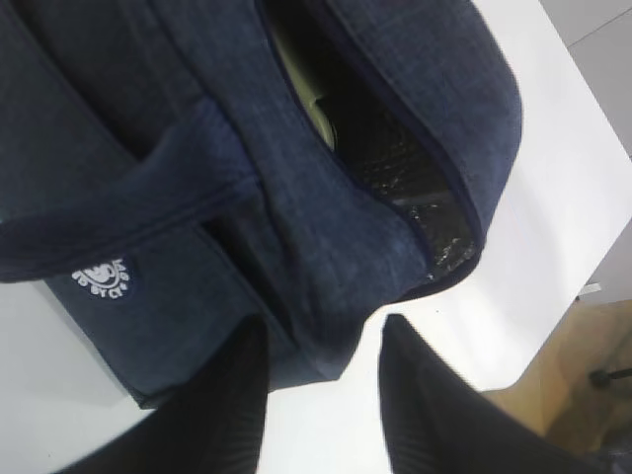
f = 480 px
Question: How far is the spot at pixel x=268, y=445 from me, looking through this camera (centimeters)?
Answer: Approx. 24.7 centimeters.

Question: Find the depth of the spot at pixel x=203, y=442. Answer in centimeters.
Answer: Approx. 6.8 centimeters.

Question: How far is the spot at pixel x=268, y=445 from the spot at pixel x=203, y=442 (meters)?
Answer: Approx. 0.197 meters.

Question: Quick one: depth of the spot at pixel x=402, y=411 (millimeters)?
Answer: Approx. 94 millimeters.

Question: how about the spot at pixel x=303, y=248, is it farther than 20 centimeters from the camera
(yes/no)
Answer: No.

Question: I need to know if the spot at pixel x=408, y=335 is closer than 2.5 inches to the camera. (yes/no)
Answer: No.

